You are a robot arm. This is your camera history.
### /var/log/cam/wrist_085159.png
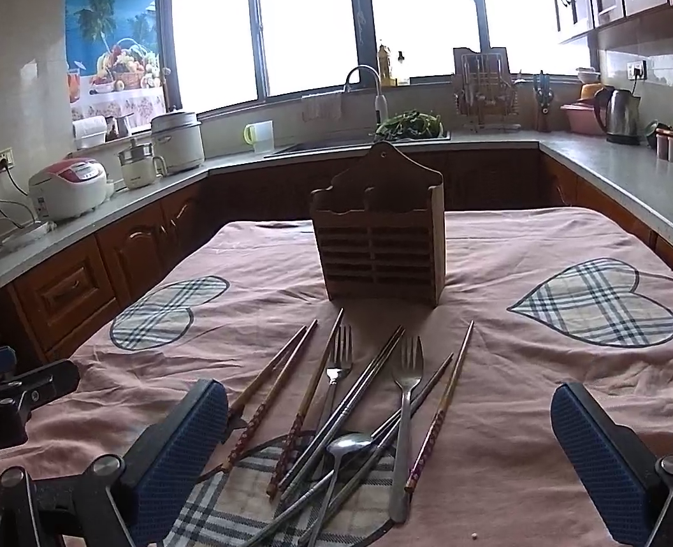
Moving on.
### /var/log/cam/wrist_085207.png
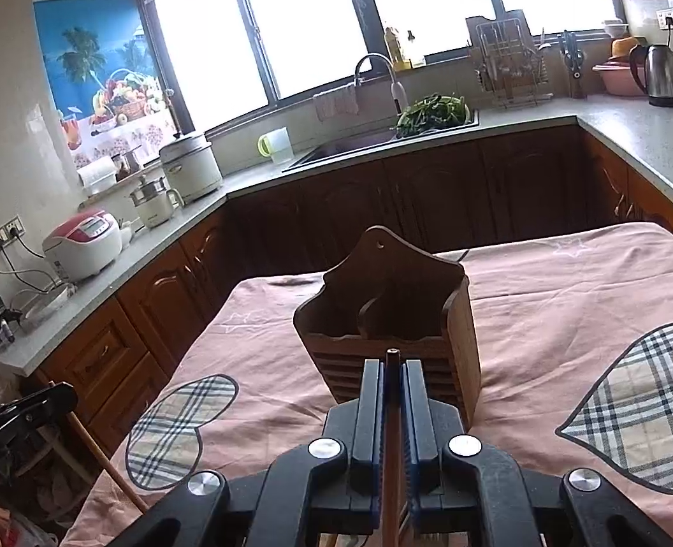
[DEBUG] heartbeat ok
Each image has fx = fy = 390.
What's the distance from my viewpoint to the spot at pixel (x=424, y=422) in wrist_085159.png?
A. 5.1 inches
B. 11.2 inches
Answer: B
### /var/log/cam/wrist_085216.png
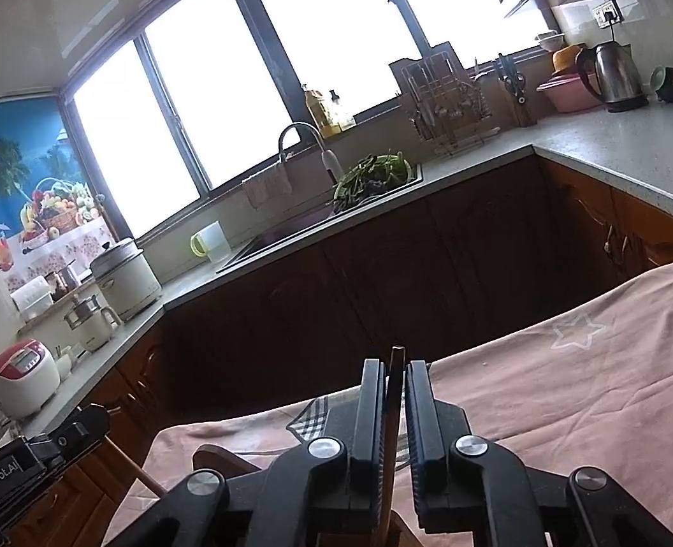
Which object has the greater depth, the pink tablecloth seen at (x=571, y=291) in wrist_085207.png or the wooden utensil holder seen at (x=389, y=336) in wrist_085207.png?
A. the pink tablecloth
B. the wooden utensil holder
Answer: A
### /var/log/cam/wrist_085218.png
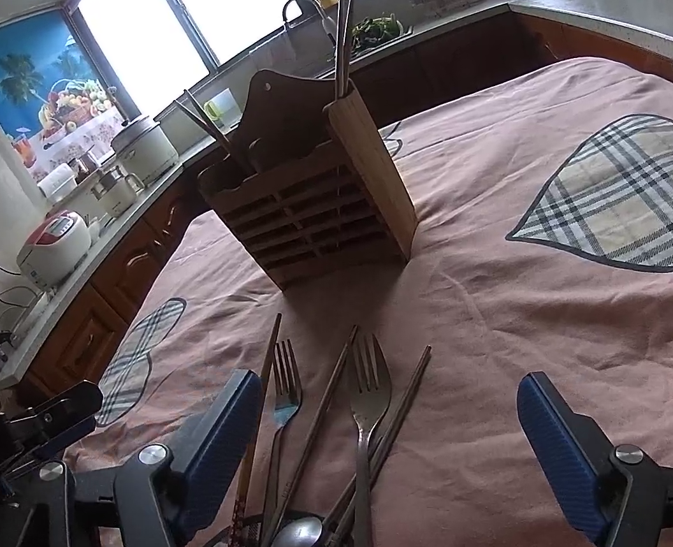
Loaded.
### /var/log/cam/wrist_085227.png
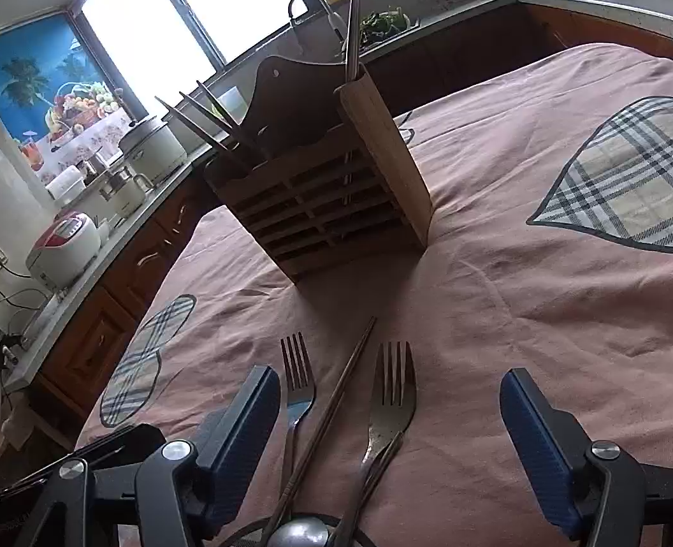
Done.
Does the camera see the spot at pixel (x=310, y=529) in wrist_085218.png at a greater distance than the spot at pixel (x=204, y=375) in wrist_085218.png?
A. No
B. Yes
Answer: A
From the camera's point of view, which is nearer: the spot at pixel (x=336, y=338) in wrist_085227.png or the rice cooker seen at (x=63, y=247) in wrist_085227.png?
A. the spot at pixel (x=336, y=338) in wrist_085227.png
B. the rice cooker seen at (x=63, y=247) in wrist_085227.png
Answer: A
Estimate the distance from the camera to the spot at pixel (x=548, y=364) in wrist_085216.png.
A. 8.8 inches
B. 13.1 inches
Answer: B
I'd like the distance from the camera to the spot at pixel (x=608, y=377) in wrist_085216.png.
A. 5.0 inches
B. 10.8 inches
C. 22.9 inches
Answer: B
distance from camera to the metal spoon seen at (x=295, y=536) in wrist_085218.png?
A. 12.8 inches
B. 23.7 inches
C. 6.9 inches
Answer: C
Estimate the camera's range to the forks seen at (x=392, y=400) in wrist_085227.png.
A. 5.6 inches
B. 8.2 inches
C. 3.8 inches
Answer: B
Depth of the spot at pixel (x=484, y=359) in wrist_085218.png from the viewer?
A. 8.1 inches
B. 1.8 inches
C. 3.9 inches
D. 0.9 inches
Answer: A
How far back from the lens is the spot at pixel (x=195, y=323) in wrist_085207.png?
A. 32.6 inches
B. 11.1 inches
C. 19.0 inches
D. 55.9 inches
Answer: D
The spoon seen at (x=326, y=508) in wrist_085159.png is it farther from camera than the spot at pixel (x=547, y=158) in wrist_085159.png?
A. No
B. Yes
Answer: A
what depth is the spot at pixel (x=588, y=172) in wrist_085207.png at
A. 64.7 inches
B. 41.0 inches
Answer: B
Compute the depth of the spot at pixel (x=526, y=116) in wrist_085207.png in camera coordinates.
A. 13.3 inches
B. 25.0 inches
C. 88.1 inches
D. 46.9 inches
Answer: D
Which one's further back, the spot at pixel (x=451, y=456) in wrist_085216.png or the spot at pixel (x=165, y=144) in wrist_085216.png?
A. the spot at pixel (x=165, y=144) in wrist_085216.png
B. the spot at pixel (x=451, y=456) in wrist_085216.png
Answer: A
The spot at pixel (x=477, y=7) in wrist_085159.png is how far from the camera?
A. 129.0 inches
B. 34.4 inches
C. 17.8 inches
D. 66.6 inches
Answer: D
